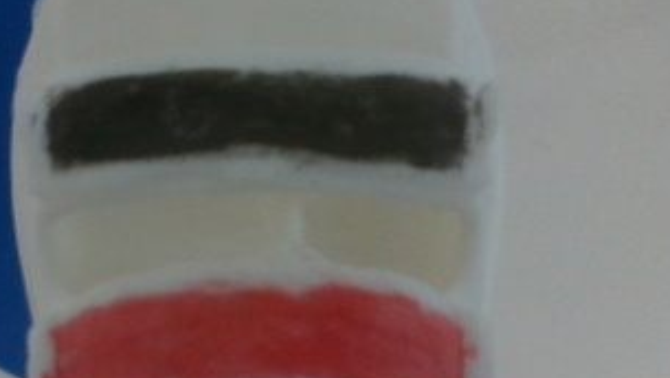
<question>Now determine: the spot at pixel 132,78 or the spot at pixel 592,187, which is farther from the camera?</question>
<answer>That's the spot at pixel 592,187.</answer>
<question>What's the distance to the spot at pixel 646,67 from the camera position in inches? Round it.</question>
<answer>It's roughly 8 in from the lens.</answer>
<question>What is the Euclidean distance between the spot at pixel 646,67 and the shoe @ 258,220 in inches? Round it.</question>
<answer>5 in</answer>
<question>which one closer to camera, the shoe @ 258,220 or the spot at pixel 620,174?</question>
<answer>The shoe @ 258,220, by the look of it.</answer>
